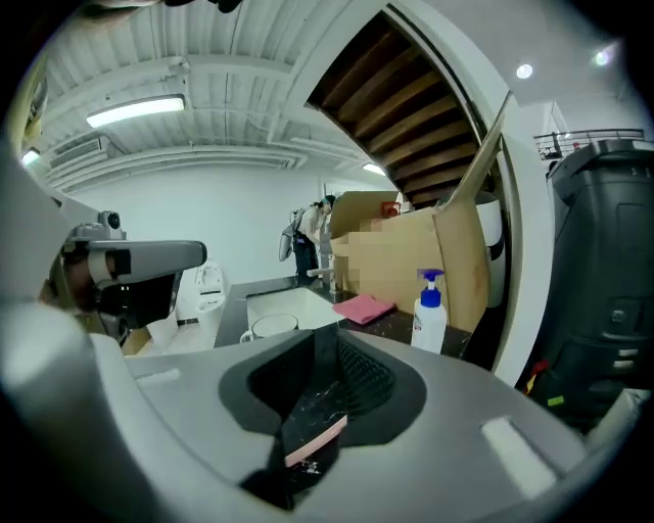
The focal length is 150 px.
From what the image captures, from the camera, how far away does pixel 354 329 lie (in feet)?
1.169

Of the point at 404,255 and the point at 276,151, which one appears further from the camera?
the point at 276,151

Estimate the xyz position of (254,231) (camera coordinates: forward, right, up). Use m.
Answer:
(2.350, -1.165, 0.423)

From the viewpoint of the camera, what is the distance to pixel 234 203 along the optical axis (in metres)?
2.182

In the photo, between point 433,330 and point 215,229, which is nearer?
point 433,330

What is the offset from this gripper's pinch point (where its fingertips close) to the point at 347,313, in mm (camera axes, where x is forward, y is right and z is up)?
(333, 69, -112)

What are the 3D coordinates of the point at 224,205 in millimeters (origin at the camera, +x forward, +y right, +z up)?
(2106, -1614, 813)

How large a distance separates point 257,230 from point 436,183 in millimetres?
2700

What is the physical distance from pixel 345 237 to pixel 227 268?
7.430 feet

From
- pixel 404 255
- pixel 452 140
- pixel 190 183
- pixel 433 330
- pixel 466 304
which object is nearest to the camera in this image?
pixel 433 330

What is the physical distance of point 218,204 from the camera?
206.0cm

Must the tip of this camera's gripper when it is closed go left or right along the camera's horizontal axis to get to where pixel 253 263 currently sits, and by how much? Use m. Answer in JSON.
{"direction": "left", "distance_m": 1.168}

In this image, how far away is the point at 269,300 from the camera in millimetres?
700

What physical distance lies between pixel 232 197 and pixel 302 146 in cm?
136.4

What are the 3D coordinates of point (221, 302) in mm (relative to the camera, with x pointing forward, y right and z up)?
(1898, -1498, -644)

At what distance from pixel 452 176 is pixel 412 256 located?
1971 millimetres

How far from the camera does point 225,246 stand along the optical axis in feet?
7.015

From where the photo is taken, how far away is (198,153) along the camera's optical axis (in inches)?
61.54

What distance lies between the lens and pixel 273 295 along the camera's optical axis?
72.0 cm

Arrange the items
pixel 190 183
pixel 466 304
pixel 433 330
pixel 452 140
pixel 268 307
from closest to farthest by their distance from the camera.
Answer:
pixel 433 330, pixel 466 304, pixel 268 307, pixel 452 140, pixel 190 183

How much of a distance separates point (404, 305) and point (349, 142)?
9.497ft

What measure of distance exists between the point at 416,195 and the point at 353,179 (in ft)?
5.355

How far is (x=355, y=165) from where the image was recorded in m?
2.830

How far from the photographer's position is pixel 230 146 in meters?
1.677

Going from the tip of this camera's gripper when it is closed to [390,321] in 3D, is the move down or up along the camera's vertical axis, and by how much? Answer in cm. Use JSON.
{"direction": "down", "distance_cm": 11.6}

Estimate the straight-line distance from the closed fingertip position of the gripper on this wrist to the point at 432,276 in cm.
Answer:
17.8
